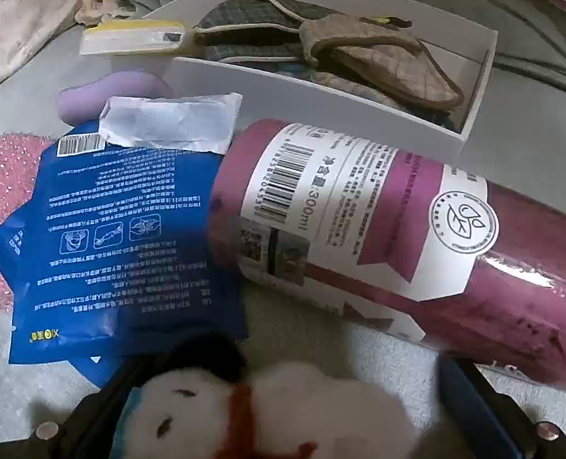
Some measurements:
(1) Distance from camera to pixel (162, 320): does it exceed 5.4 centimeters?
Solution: yes
